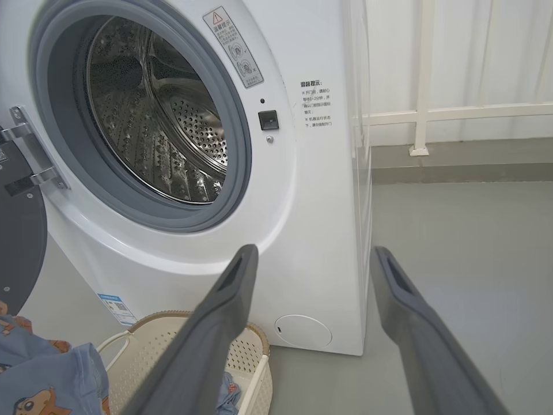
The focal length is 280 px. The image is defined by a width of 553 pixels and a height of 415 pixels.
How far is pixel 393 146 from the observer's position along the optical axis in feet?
3.809

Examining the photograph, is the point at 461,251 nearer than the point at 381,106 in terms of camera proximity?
Yes

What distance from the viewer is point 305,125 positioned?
296mm

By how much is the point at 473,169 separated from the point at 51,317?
1.395 meters

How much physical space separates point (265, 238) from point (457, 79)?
1.000 meters

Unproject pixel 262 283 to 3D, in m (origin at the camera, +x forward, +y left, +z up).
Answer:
(0.454, 0.021, -0.122)

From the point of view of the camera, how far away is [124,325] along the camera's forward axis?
27.06 inches

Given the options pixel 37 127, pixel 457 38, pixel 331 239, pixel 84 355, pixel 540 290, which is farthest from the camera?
pixel 457 38

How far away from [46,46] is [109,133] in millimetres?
181

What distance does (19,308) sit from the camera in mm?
460

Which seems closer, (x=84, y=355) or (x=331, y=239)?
(x=84, y=355)

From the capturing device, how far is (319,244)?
0.377 m

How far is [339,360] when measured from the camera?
20.47 inches

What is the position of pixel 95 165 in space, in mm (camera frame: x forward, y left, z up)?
(486, 296, 68)

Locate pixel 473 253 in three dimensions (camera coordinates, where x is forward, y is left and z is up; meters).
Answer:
(0.670, -0.505, -0.119)

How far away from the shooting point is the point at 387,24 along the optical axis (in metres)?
0.911

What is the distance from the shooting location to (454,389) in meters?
0.051

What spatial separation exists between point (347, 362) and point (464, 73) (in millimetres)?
1037

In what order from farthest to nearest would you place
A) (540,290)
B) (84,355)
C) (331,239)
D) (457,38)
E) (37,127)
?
(457,38)
(540,290)
(37,127)
(331,239)
(84,355)

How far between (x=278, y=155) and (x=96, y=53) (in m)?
0.330

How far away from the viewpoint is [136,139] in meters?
0.664

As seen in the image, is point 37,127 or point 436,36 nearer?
point 37,127

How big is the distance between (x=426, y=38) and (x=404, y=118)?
0.863 ft
